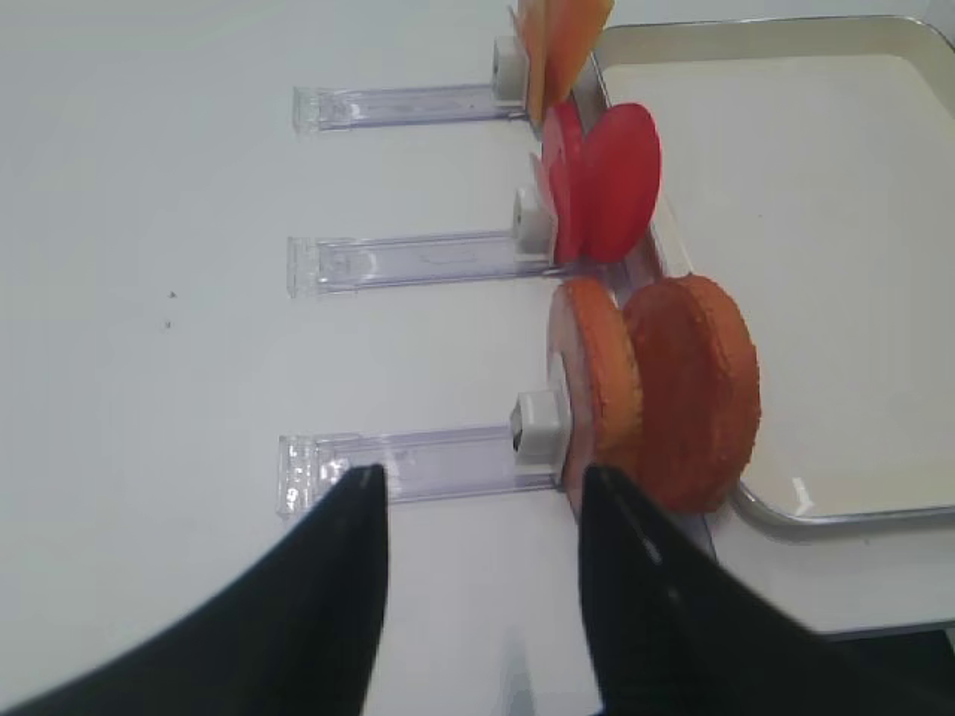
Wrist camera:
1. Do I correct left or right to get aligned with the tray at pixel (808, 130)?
Right.
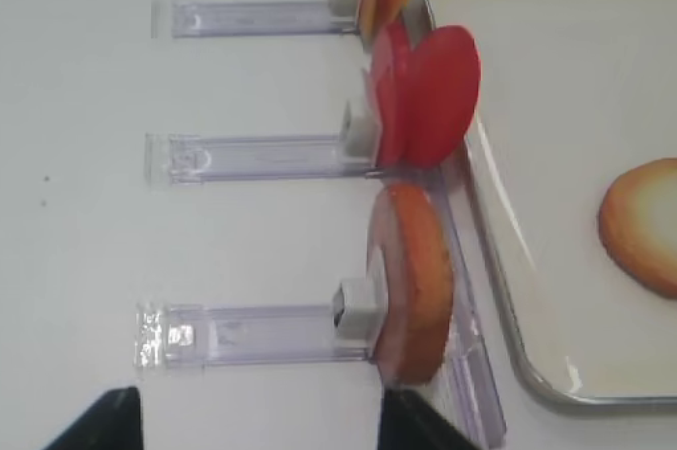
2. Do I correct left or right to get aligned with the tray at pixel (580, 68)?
Right.
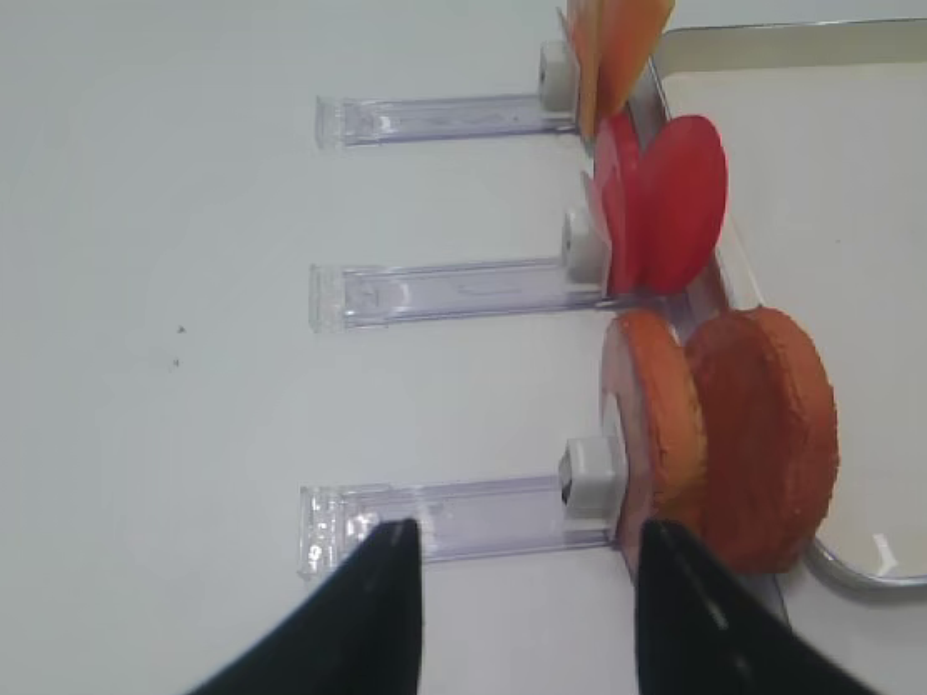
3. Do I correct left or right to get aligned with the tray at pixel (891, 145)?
Right.
